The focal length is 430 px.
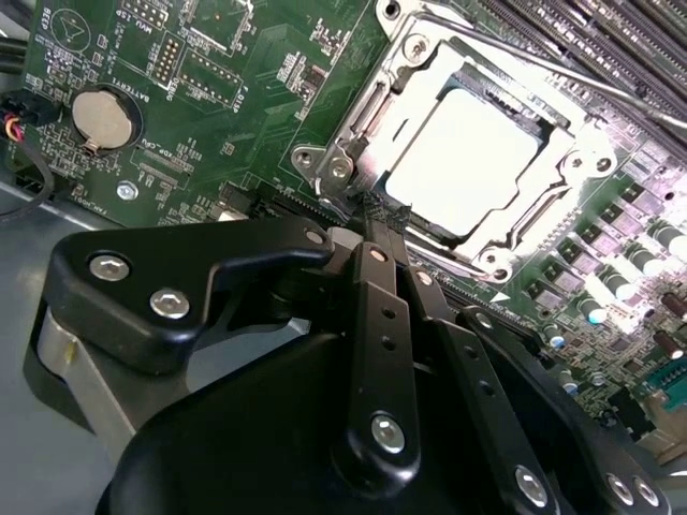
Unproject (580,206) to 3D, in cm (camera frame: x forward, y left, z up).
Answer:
(16.3, -9.2, 1.9)

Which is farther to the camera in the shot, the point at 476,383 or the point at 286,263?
the point at 286,263

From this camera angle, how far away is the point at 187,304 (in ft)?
0.242

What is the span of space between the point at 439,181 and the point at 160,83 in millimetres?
102

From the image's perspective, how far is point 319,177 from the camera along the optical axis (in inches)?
6.07

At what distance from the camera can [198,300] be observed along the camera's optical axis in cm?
7.6

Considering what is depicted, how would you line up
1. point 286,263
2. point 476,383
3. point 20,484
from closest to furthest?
point 476,383 → point 286,263 → point 20,484

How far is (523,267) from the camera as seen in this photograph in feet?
0.581

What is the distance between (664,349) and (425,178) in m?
0.140

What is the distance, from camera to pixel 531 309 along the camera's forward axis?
18.8cm

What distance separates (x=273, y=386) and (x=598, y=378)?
0.640 ft

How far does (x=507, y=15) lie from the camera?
5.09 inches

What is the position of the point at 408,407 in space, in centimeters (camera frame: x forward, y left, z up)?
(6.9, -1.1, -2.5)

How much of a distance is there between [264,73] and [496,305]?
0.133 metres

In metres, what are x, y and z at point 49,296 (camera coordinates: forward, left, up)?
(0.071, 0.049, -0.007)

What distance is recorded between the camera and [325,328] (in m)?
0.109

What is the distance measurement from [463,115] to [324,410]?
0.352 feet

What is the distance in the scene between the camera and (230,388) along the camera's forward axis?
0.219 feet

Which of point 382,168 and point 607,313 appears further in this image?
point 607,313

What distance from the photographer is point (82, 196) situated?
164 mm

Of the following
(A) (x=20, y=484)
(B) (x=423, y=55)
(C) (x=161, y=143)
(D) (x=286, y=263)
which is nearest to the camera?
(D) (x=286, y=263)

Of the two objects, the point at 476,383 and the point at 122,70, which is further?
the point at 122,70

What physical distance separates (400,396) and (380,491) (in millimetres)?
16
